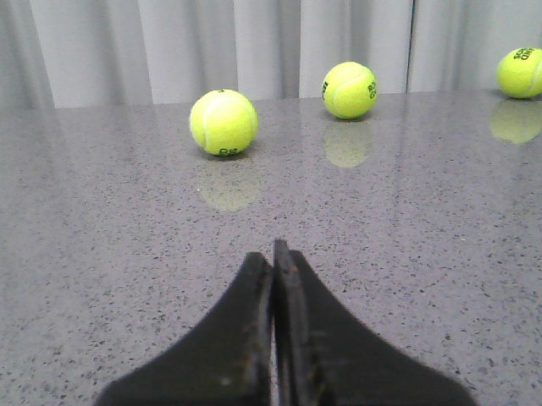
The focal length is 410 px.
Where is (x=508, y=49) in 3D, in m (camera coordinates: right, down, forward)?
(0.350, -0.200, 0.619)

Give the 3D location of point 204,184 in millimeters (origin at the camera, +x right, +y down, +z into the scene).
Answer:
(-60, 1, 368)

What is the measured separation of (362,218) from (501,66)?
1.305 ft

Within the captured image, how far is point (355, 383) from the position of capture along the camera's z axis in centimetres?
6.0

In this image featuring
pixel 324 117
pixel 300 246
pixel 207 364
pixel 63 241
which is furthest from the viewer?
pixel 324 117

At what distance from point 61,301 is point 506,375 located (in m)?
0.225

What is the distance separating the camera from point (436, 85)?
2.092ft

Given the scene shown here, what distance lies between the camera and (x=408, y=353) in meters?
0.188

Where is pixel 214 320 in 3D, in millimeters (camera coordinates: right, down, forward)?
(-11, 27, 82)

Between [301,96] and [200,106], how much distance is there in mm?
279

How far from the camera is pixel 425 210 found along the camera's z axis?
305 millimetres

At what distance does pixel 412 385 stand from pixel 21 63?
751 mm

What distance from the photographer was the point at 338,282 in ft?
0.773

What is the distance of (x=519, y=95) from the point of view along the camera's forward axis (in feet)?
1.818

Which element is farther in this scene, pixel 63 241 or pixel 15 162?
pixel 15 162

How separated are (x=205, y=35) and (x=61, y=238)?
0.428m

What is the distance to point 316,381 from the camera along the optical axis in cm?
6.6

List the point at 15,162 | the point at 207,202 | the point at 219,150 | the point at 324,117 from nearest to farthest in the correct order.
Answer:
the point at 207,202, the point at 219,150, the point at 15,162, the point at 324,117

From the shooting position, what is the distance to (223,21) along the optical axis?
61.3cm

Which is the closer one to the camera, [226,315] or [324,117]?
[226,315]

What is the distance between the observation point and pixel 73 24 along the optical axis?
0.610 m

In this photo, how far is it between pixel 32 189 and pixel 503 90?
0.575 meters

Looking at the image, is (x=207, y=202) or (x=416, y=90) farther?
(x=416, y=90)
